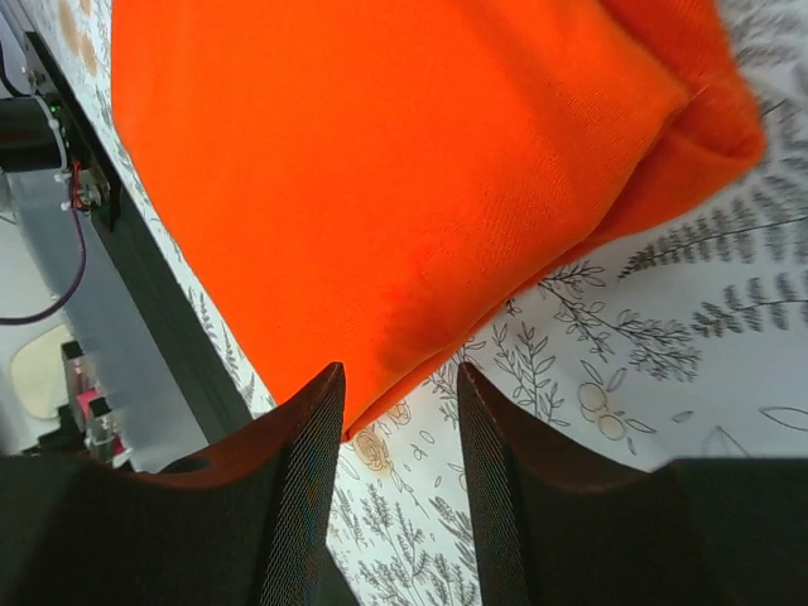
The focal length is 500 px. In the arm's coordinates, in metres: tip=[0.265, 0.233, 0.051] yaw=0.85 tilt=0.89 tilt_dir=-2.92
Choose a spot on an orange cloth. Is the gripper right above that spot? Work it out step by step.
Orange cloth: pixel (366, 169)
Going straight down, the gripper lands at: (460, 342)
Offset right in the image ≈ -0.031 m
Offset up in the image ≈ 0.055 m
Image right, in the arm's axes = (cos(yaw), sin(yaw)) = (cos(0.85), sin(0.85)) = (0.660, 0.751)
Image up, in the arm's axes = (-sin(yaw), cos(yaw)) = (-0.751, 0.660)
Move = offset right * image right + offset up * image up = -0.031 * (0.660, 0.751) + 0.055 * (-0.751, 0.660) = (-0.062, 0.013) m
Target = tip + move = (0.265, 0.233) + (-0.062, 0.013) = (0.203, 0.246) m
Distance to move = sqrt((-0.062)^2 + 0.013^2) = 0.063 m
Lined up (within 0.02 m)? 0.063 >= 0.02, so no
